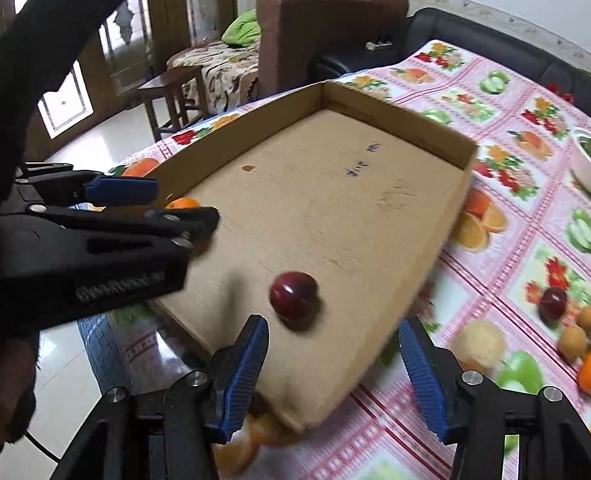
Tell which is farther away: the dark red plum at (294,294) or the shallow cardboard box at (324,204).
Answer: The shallow cardboard box
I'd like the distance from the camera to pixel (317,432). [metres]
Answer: 0.133m
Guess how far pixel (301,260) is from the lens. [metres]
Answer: 0.201m
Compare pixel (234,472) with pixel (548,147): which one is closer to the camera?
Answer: Pixel (234,472)
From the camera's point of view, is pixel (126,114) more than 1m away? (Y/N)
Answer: Y
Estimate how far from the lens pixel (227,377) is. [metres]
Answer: 0.077m
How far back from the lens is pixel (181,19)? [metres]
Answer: 2.183m
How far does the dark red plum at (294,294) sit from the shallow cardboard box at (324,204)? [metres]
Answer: 0.098m
